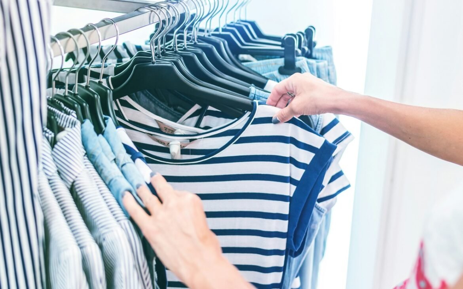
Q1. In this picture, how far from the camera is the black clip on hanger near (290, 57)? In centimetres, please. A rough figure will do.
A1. approx. 145 centimetres

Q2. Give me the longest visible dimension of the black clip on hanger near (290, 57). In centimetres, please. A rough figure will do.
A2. approx. 9 centimetres

